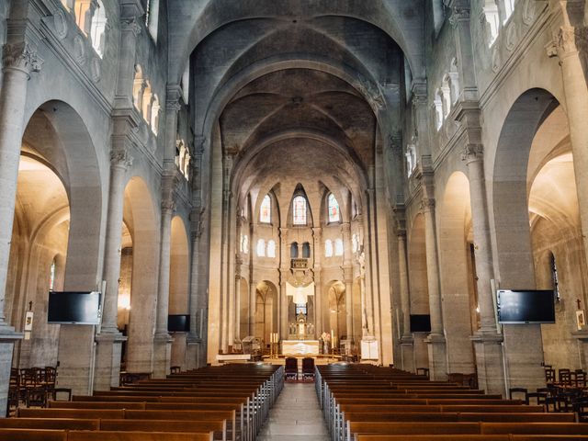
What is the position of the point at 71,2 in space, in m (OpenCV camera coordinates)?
(-5.19, -5.08, 12.30)

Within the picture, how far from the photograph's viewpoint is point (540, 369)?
478 inches

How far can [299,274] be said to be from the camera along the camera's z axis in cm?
4825

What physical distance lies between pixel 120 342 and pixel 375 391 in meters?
7.13

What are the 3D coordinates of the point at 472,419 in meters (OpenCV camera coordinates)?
(2.38, 2.65, 7.04)

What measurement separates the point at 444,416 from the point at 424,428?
0.84 m

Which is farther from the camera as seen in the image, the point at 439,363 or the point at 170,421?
the point at 439,363

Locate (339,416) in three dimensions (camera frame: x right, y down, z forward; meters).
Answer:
(0.73, 3.15, 8.48)

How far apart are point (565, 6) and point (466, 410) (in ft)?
22.2

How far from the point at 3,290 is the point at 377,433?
650 cm

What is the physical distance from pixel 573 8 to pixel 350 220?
126ft

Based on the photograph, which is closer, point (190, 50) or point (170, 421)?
point (170, 421)

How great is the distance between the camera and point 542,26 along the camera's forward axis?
34.0 ft

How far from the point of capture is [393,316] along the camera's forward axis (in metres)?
25.2

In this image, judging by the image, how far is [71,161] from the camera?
538 inches

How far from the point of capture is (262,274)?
48156mm

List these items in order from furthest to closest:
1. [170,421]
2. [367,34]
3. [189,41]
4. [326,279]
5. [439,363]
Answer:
[326,279] > [367,34] > [189,41] > [439,363] > [170,421]

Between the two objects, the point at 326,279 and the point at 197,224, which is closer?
the point at 197,224

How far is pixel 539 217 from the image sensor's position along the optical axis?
26.0 metres

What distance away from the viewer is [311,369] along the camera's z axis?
28219 millimetres

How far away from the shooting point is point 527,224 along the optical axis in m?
12.8

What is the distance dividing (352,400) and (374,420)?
171 centimetres

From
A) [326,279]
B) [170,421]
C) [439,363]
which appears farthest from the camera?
[326,279]
